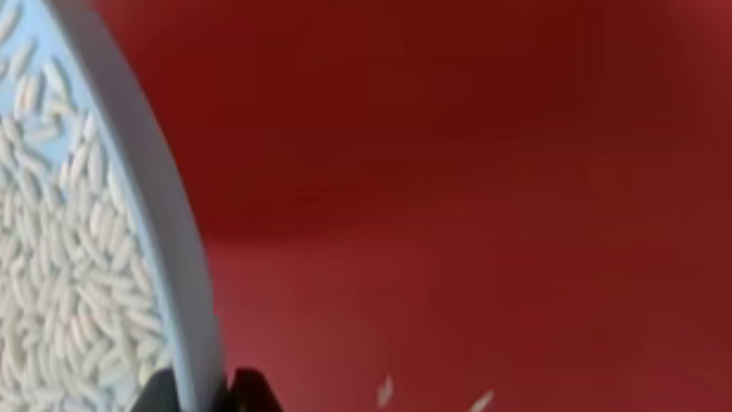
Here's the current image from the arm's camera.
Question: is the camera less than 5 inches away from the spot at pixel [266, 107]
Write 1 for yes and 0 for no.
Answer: 0

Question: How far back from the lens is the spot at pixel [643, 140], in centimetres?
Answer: 19.4 centimetres.

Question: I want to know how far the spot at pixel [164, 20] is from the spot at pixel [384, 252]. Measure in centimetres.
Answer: 8.8 centimetres.

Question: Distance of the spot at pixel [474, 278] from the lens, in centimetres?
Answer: 20.9 centimetres.

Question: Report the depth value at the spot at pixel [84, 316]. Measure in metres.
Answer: 0.108 metres.

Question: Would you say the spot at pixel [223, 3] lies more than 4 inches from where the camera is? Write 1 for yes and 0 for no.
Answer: 1

